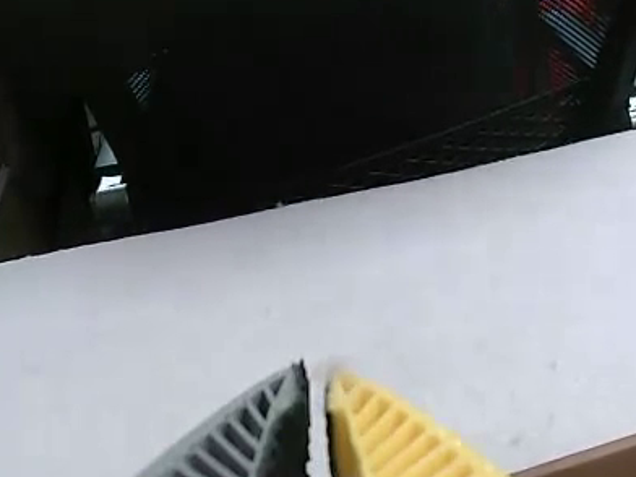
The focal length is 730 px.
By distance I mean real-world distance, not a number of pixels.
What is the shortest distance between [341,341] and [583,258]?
13.6 cm

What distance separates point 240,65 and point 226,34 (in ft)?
0.10

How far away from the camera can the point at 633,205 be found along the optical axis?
407 mm

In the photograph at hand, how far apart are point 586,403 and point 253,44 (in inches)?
15.37

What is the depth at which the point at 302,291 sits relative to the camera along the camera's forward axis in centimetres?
39.3

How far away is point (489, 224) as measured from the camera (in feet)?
1.35

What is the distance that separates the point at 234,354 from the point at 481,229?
0.509 ft

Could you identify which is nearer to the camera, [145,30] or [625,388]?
[625,388]

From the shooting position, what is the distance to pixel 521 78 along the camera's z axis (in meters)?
0.66

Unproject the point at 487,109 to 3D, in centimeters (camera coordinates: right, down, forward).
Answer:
(15.7, -12.0, 67.3)

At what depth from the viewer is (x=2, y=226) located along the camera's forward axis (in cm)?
180.0

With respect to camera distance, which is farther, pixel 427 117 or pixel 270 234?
pixel 427 117

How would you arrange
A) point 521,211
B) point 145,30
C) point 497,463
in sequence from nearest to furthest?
point 497,463
point 521,211
point 145,30

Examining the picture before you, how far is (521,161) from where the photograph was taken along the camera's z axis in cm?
45.8

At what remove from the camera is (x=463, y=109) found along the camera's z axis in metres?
0.67

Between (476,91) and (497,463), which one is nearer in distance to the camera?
(497,463)

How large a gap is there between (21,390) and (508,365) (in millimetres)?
236

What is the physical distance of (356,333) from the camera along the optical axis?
362 millimetres

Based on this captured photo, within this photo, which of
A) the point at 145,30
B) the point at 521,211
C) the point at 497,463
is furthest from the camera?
the point at 145,30

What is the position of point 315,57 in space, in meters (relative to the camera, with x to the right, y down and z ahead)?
(-0.002, -0.147, 0.598)

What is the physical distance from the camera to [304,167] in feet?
2.25

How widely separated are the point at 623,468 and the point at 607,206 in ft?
0.71

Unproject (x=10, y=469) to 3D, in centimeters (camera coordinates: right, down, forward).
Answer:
(-13.5, 10.2, 33.1)
